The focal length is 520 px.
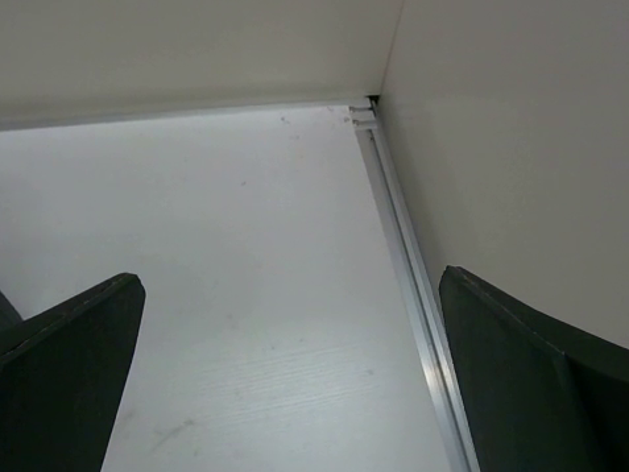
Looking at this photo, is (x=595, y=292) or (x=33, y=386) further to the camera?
(x=595, y=292)

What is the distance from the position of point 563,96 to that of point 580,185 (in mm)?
74

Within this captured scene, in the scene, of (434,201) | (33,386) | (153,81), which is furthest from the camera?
(153,81)

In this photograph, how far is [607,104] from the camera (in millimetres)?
380

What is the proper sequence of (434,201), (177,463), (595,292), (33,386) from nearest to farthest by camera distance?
1. (33,386)
2. (595,292)
3. (177,463)
4. (434,201)

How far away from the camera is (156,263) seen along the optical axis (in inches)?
26.62

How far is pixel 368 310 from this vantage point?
670mm

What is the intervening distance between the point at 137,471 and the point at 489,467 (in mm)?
537

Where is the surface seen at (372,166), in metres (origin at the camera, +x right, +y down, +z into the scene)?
(0.088, -0.106, 0.794)

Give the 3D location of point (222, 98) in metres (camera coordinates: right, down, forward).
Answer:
(-0.145, -0.216, 0.808)

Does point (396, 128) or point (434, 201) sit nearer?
point (434, 201)

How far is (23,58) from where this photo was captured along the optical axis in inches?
27.15

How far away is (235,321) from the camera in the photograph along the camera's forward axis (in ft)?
2.123

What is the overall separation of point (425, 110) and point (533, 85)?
0.240m

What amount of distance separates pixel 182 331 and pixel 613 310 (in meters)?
0.458

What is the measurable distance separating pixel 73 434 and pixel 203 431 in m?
0.510

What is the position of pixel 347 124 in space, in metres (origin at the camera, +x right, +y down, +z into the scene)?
(0.052, -0.177, 0.824)

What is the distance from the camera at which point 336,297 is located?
676 millimetres

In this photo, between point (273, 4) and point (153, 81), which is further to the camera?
point (153, 81)

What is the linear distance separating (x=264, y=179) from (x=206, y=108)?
165mm

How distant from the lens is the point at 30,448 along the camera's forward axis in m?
0.092

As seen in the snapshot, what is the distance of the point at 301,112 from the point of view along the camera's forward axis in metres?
0.828

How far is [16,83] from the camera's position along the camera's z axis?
2.369ft
